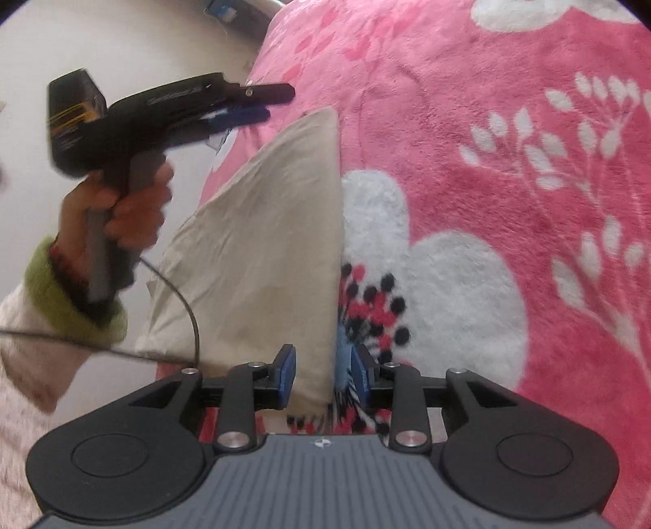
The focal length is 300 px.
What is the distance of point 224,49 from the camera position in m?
1.133

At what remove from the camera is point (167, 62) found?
96.2cm

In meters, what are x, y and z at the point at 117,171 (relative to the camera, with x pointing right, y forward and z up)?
(-0.121, 0.136, 0.064)

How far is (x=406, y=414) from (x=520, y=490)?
3.5 centimetres

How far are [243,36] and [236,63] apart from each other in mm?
214

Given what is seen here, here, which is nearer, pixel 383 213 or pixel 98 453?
pixel 98 453

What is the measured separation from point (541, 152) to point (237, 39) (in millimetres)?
1714

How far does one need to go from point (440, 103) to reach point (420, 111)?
1.6 cm

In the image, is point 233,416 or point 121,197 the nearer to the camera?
point 233,416

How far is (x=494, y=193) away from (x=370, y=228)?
0.257 feet

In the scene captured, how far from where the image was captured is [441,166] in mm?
150

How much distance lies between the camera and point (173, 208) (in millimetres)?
1101

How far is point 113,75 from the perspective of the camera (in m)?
0.806

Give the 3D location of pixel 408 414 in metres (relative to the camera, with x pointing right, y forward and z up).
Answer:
(0.020, 0.068, -0.033)

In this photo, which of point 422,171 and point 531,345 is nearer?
point 531,345

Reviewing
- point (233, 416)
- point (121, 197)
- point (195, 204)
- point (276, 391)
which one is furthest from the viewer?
point (195, 204)

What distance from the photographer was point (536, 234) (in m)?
0.104

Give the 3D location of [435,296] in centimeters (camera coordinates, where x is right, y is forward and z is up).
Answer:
(5.2, 13.8, -0.7)

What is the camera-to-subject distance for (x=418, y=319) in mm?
142

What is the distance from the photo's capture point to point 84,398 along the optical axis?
0.808 meters

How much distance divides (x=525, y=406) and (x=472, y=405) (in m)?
0.015

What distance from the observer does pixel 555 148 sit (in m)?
0.098

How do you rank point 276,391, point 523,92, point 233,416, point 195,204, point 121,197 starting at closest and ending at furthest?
1. point 233,416
2. point 276,391
3. point 523,92
4. point 121,197
5. point 195,204
